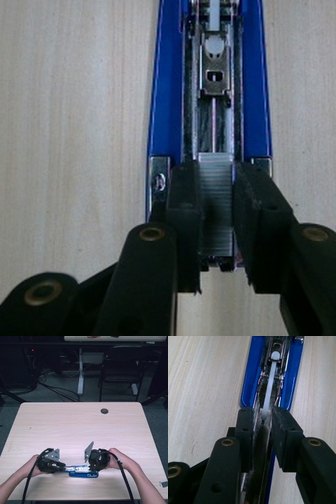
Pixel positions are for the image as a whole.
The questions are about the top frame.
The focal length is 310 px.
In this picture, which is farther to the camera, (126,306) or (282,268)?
(282,268)

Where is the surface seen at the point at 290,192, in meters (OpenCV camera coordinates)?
(0.059, 0.012, 0.143)

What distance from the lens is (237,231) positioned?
0.090 meters

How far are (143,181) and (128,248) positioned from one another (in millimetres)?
82

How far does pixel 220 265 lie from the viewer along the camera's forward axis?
99mm

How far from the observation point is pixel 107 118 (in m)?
0.151

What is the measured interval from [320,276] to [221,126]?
6.4cm

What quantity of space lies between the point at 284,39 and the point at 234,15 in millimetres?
41

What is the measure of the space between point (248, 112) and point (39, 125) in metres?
0.101

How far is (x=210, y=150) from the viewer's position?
103 mm

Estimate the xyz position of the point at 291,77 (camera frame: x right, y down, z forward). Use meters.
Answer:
(0.061, -0.045, 0.146)

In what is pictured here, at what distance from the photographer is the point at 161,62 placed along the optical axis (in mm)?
140

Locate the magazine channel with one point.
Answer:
(214, 119)

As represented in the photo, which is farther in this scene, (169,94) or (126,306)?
(169,94)

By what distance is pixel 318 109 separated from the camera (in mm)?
144

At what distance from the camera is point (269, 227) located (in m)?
0.072

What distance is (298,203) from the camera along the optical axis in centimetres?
14.2

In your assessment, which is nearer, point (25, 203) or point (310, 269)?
point (310, 269)
